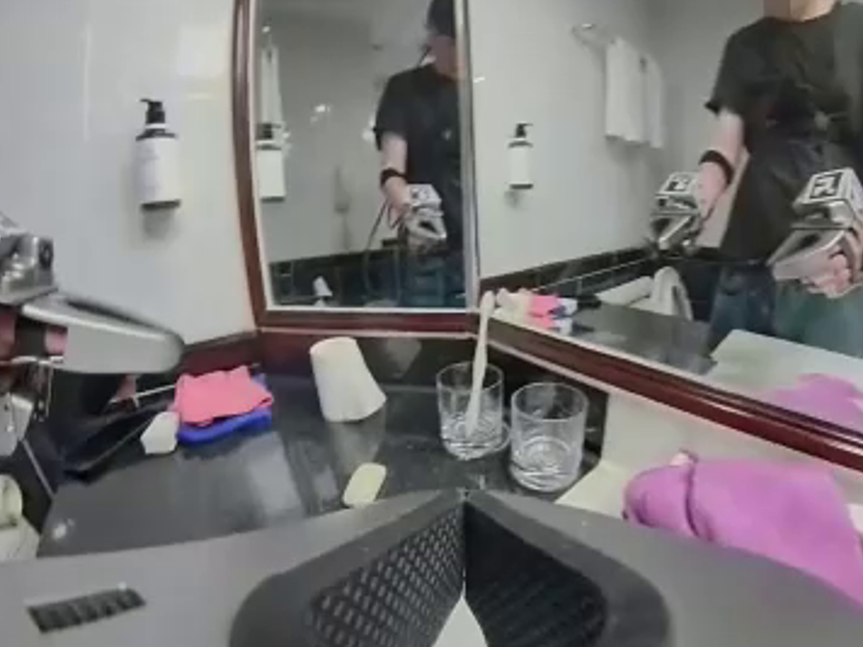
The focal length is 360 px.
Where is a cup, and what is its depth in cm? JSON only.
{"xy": [544, 434], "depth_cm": 34.5}
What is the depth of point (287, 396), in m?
0.559
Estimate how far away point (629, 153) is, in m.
1.305
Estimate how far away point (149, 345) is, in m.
0.183
